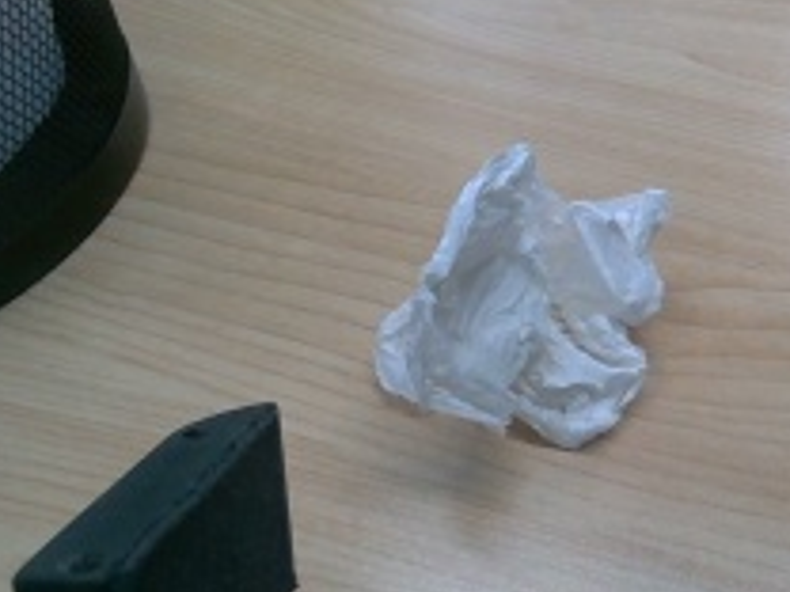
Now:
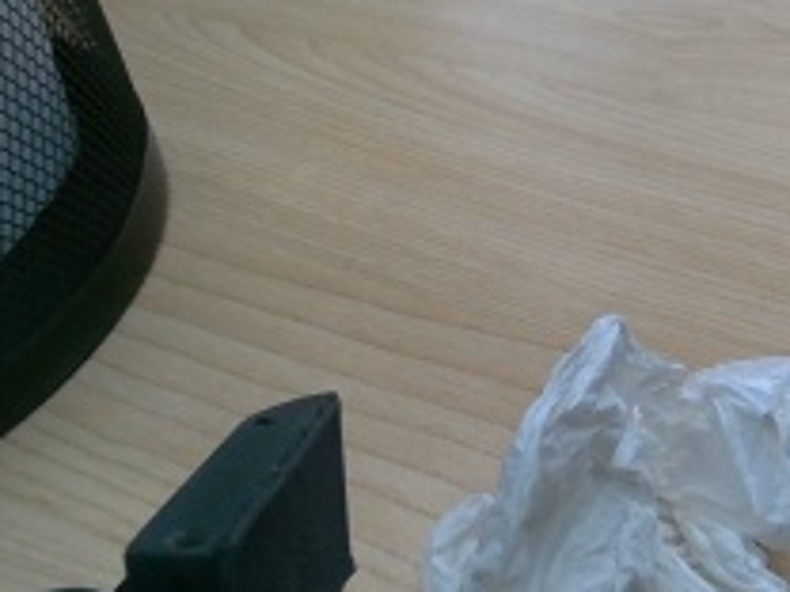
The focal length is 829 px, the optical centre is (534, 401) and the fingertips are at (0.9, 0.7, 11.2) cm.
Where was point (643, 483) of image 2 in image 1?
[538, 273]
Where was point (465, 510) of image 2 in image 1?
[406, 307]
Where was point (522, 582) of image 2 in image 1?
[454, 314]
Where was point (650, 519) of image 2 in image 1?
[544, 302]
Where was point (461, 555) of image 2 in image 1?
[404, 343]
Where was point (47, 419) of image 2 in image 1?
[60, 279]
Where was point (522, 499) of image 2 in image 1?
[453, 250]
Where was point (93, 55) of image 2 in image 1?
[82, 0]
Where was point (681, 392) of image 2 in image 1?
[556, 220]
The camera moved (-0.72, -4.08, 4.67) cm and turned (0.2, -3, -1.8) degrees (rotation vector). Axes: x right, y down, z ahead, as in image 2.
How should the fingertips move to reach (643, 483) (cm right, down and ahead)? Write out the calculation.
Same point in image 1: (538, 273)
Lens distortion: small
Corrected for the turn = (538, 273) rotated by (-0.2, 3, 1.8) degrees = (585, 277)
Disparity in y = 277 - 483 = -206 px
Pixels from centre = 277 - 401 = -124 px
Depth = (focal length * move down - pixels from centre * move ahead) / disparity = (829 * (-4.08) - (-124) * 4.67) / (-206) = (-3382.32 - (-579.08)) / (-206) = -2803.24 / (-206) = 13.6 cm
Right of the camera = (x - centre x) * depth / focal length = (643 - 534) * 13.6 / 829 = 1.8 cm
Down from the camera = (y - centre y) * depth / focal length = (483 - 401) * 13.6 / 829 = 1.3 cm
From the fingertips = (right, down, depth) - fingertips = (1.8, 1.3, 13.6) - (0.9, 0.7, 11.2) = (0.9, 0.6, 2.4) cm
Between the fingers? no
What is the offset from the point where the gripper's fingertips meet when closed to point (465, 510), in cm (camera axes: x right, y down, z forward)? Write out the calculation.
Same point in image 1: (406, 307)
Lens distortion: small
Corrected for the turn = (406, 307) rotated by (-0.2, 3, 1.8) degrees = (453, 307)
Disparity in y = 307 - 510 = -203 px
Pixels from centre = 307 - 401 = -94 px
Depth = (focal length * move down - pixels from centre * move ahead) / disparity = (829 * (-4.08) - (-94) * 4.67) / (-203) = (-3382.32 - (-438.98)) / (-203) = -2943.34 / (-203) = 14.5 cm
Right of the camera = (x - centre x) * depth / focal length = (465 - 534) * 14.5 / 829 = -1.2 cm
Down from the camera = (y - centre y) * depth / focal length = (510 - 401) * 14.5 / 829 = 1.9 cm
From the fingertips = (right, down, depth) - fingertips = (-1.2, 1.9, 14.5) - (0.9, 0.7, 11.2) = (-2.1, 1.2, 3.3) cm
Between the fingers? no
